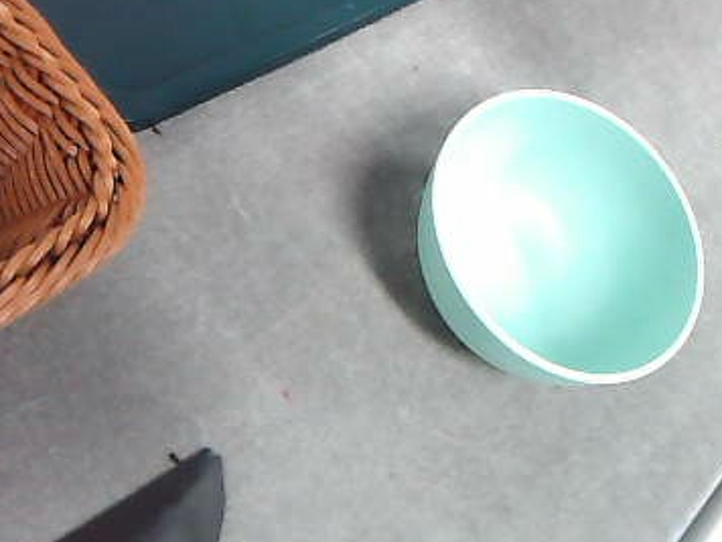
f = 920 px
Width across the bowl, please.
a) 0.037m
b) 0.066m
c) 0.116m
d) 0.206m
c
